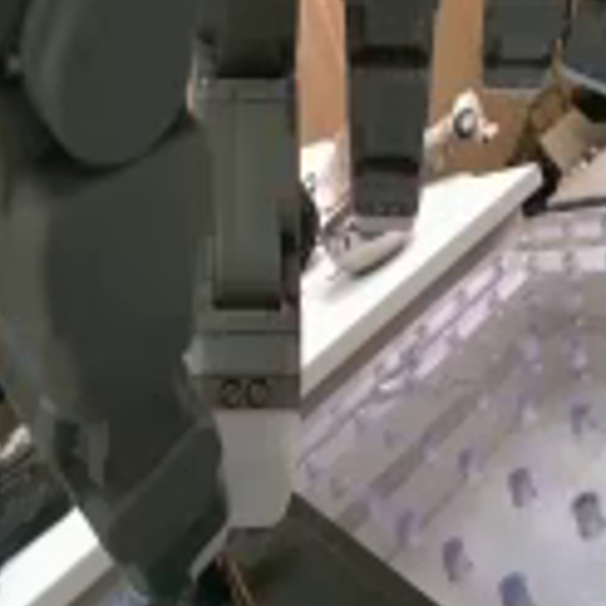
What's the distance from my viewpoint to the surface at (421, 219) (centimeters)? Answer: 76.8 centimeters
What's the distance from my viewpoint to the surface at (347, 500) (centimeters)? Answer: 22.5 centimeters
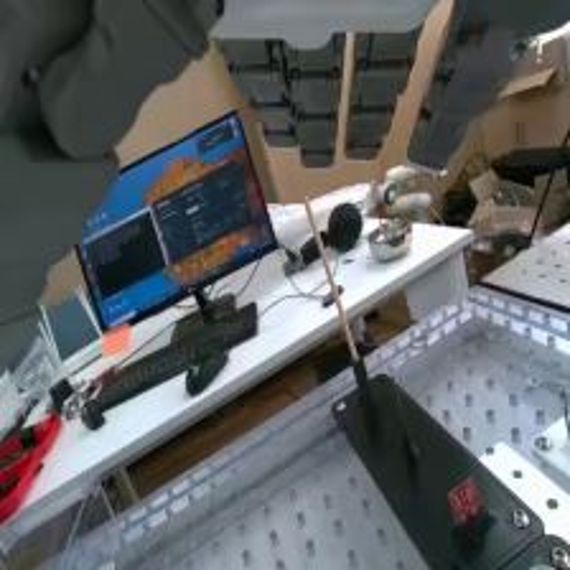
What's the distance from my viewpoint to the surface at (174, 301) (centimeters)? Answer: 101.6 centimeters
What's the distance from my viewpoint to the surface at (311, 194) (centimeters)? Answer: 263.6 centimeters
